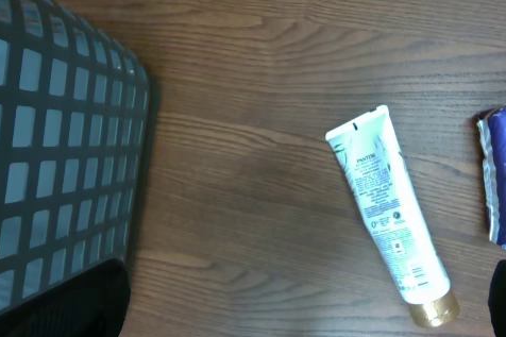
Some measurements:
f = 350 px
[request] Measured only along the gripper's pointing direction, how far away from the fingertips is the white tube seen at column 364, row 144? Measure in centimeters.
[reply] 25 cm.
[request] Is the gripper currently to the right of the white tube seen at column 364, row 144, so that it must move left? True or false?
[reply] False.
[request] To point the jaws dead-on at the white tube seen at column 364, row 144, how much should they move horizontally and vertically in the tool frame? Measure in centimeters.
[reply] 6 cm to the right, then 7 cm down.
